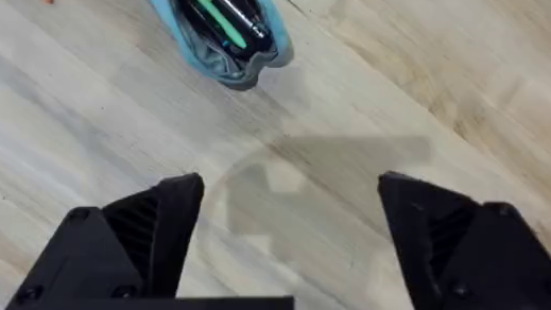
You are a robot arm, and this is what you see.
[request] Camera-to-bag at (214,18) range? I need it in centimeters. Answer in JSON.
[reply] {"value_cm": 37.4}
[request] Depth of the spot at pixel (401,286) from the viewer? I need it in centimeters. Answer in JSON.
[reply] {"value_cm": 42.0}
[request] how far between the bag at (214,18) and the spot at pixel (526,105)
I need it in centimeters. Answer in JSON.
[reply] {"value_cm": 33.9}
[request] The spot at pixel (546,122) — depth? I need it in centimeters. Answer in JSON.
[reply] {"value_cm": 41.0}
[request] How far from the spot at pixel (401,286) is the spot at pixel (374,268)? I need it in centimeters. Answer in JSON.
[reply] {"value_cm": 3.7}
